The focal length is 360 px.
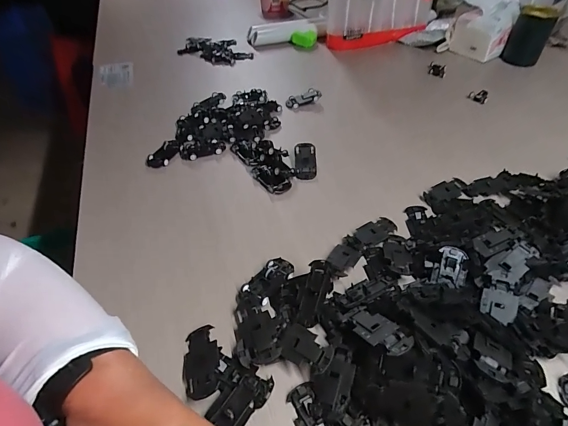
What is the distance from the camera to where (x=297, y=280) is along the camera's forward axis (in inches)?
13.67

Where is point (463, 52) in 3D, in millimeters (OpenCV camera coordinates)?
(389, -348, 767)

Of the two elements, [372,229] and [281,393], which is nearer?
[281,393]

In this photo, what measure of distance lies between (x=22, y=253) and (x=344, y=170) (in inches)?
16.71

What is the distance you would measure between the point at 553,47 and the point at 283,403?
0.960m

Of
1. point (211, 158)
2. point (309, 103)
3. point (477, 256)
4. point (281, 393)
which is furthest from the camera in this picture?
point (309, 103)

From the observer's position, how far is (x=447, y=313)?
0.302 m

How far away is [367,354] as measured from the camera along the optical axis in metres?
0.286

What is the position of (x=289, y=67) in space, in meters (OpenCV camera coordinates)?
(0.013, -0.319, 0.780)

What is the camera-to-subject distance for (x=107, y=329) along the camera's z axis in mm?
260

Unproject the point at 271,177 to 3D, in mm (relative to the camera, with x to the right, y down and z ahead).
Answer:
(-16, -47, 462)

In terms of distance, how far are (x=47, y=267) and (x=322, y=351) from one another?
238 mm

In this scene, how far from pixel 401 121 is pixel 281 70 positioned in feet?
0.930

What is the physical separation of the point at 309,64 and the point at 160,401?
28.33 inches

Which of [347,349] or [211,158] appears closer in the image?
[347,349]

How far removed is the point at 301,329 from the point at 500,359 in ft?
0.518

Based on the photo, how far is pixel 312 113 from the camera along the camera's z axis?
60.0 centimetres

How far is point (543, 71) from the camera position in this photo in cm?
75.2

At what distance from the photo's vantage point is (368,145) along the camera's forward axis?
608mm

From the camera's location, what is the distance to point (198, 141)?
51.9 cm

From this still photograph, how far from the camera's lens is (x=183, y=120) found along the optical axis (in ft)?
1.824

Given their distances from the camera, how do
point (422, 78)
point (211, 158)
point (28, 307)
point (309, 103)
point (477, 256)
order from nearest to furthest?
point (28, 307) < point (477, 256) < point (211, 158) < point (309, 103) < point (422, 78)
